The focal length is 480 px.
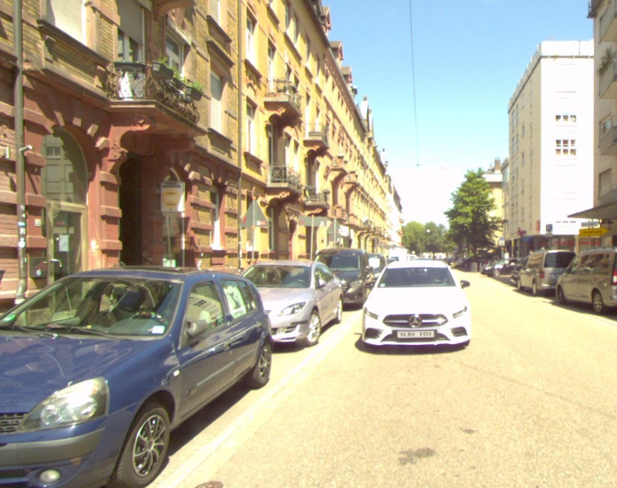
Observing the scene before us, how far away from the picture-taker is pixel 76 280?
423 inches

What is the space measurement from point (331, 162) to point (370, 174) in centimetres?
2469

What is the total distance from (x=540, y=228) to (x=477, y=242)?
20.8 metres

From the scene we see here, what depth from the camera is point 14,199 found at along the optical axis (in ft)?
29.7

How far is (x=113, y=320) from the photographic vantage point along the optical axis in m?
5.04

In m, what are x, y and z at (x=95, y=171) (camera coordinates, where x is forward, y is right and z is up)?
(10.93, -3.98, 1.40)

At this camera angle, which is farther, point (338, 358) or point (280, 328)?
point (338, 358)

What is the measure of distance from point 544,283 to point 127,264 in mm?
13506

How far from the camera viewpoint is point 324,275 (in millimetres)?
10405

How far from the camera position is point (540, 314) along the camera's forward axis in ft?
42.1

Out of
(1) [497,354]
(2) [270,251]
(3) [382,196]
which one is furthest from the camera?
(3) [382,196]

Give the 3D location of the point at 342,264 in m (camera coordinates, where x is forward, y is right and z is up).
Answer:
(15.54, 1.24, -0.65)

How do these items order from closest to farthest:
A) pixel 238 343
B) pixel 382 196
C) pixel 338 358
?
pixel 238 343
pixel 338 358
pixel 382 196

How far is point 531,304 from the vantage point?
1562 centimetres

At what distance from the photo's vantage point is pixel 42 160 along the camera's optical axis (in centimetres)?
1130

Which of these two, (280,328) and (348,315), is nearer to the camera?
(280,328)

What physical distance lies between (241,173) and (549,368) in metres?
14.1

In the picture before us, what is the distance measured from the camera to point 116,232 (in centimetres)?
1263

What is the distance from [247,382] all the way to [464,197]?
5757 centimetres

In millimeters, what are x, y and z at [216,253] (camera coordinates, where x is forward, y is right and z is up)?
(16929, -2748, -352)

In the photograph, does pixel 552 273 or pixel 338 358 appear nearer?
pixel 338 358

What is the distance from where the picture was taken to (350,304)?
42.6ft

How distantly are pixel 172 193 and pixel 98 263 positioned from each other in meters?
2.51
